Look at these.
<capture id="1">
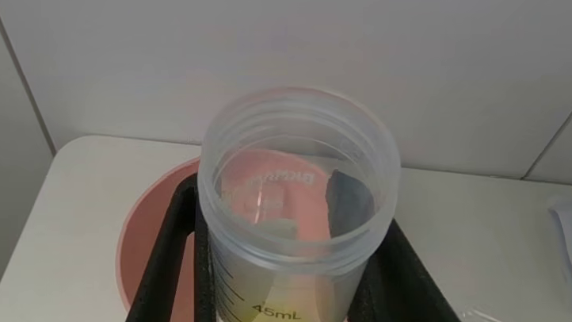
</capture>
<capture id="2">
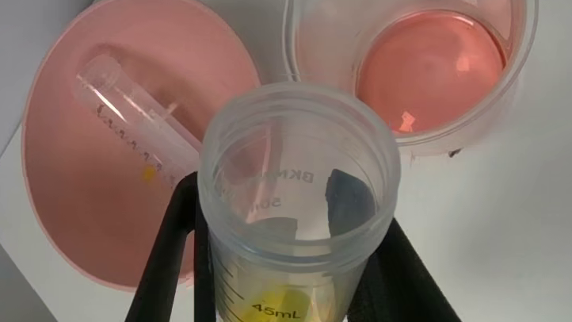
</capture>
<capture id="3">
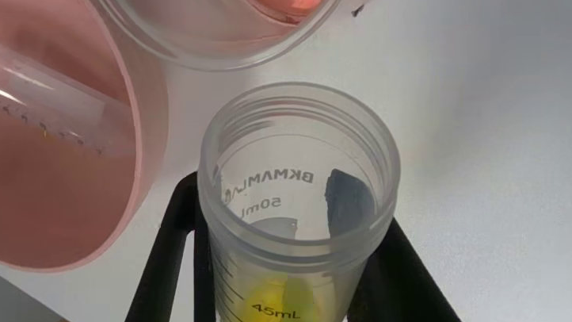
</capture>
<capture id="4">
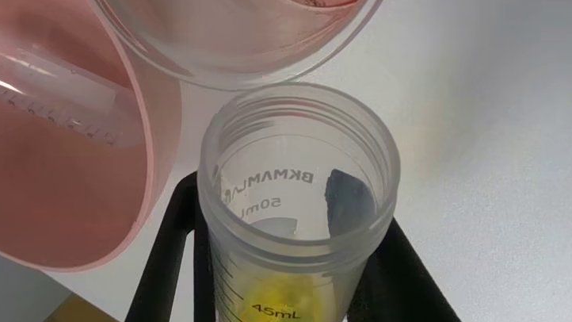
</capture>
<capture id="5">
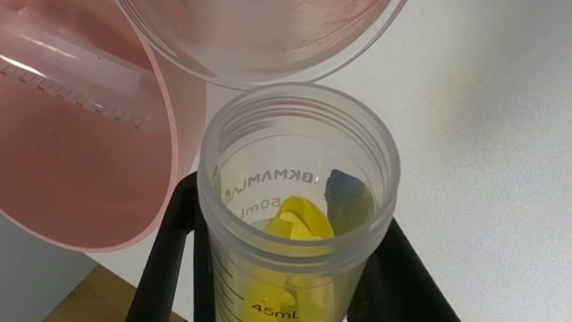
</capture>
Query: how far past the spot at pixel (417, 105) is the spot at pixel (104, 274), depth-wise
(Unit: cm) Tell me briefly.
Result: Approximately 147.2 cm.
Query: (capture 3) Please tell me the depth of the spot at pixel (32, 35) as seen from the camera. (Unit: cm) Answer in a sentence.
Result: The camera is 25.9 cm from the spot at pixel (32, 35).
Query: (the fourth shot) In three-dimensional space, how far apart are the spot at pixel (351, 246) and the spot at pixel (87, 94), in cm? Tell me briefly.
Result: Straight line: 18.3 cm.
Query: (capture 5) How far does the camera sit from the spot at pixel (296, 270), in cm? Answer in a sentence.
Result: The spot at pixel (296, 270) sits about 8.8 cm away.
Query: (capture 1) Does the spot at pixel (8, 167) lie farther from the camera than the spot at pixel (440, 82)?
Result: Yes.
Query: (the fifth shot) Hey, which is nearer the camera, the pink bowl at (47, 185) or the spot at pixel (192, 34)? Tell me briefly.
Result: Looks like the spot at pixel (192, 34).
